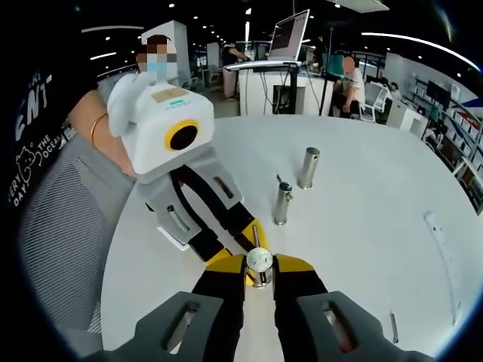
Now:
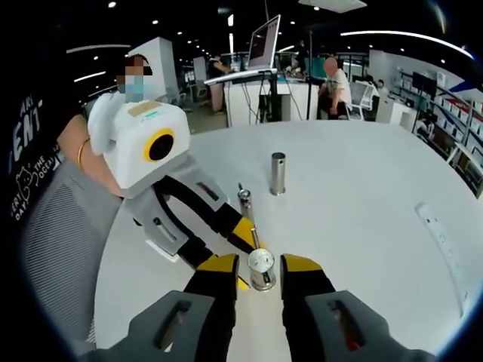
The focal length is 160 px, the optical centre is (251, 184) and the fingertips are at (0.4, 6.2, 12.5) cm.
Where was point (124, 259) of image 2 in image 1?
[134, 246]
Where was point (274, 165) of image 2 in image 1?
[306, 159]
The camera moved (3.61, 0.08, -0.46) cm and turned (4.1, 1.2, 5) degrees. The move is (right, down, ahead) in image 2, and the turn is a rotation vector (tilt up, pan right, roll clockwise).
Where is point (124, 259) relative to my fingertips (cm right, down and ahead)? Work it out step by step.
In image 1: (134, 246)
Lens distortion: too large to triangulate
Depth by eye ~ 16.2 cm
Right of the camera ~ -18.9 cm
Down from the camera ~ 11.2 cm
From the fingertips = (right, down, depth) - fingertips = (-18.9, 11.2, 16.2) - (0.4, 6.2, 12.5) = (-19.3, 5.0, 3.7) cm
Between the fingers? no
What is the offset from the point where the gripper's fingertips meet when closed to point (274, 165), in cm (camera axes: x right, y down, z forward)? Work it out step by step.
In image 1: (306, 159)
Lens distortion: too large to triangulate
Depth by eye ~ 21.7 cm
Right of the camera = (x - centre x) * depth / focal length = (274 - 251) * 21.7 / 160 = 3.1 cm
Down from the camera = (y - centre y) * depth / focal length = (165 - 184) * 21.7 / 160 = -2.6 cm
From the fingertips = (right, down, depth) - fingertips = (3.1, -2.6, 21.7) - (0.4, 6.2, 12.5) = (2.7, -8.8, 9.2) cm
Between the fingers? no
